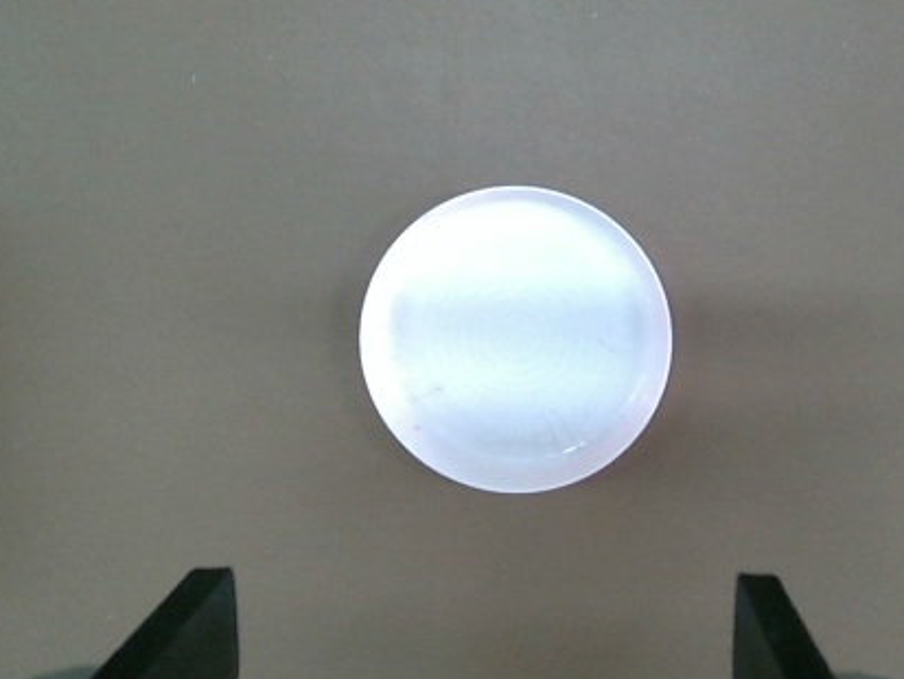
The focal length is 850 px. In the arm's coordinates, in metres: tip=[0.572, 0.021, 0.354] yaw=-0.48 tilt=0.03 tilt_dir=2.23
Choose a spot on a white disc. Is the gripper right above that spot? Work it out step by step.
White disc: at (517, 336)
Going straight down, the gripper lands at: (540, 323)
Offset right in the image ~ -0.014 m
Offset up in the image ~ -0.008 m
Image right, in the arm's axes = (cos(yaw), sin(yaw)) = (cos(-0.48), sin(-0.48)) = (0.887, -0.462)
Image up, in the arm's axes = (-sin(yaw), cos(yaw)) = (0.462, 0.887)
Move = offset right * image right + offset up * image up = -0.014 * (0.887, -0.462) + (-0.008) * (0.462, 0.887) = (-0.016, -0.001) m
Target = tip + move = (0.572, 0.021) + (-0.016, -0.001) = (0.556, 0.020) m
Distance to move = sqrt((-0.016)**2 + (-0.001)**2) = 0.016 m
Lined up (within 0.02 m)? 0.016 < 0.02, so yes
